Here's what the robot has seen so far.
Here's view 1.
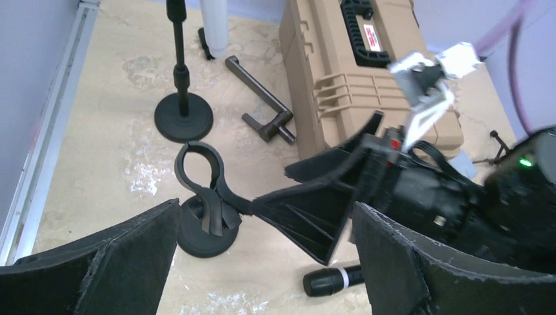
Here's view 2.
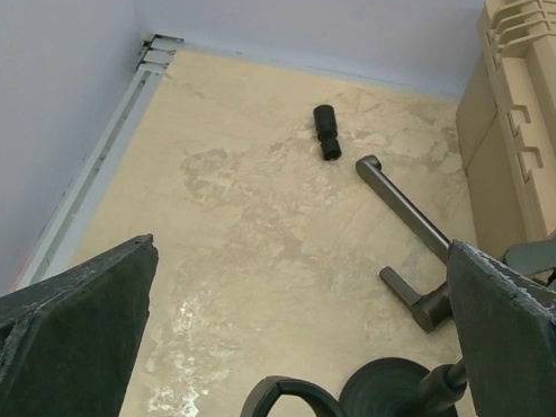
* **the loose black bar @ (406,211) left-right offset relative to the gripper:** 9.7 centimetres right
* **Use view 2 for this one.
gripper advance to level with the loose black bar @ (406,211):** 24.8 centimetres
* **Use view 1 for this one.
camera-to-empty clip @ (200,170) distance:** 52.4 centimetres
